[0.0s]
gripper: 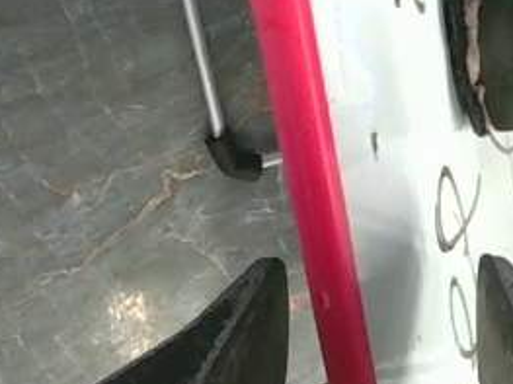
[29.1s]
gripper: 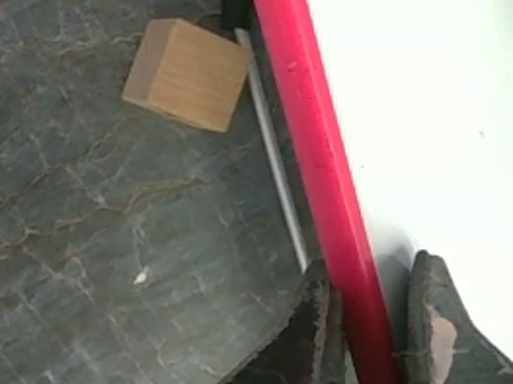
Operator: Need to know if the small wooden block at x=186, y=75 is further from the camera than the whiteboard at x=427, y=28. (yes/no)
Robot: Yes
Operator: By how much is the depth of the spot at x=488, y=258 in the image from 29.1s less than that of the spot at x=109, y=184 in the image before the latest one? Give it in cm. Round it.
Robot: 13 cm
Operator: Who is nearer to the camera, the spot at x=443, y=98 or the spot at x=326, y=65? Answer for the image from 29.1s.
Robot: The spot at x=326, y=65
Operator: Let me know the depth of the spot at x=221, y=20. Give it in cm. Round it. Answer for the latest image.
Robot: Approximately 32 cm
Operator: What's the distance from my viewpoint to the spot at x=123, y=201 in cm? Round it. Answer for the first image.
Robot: Approximately 32 cm
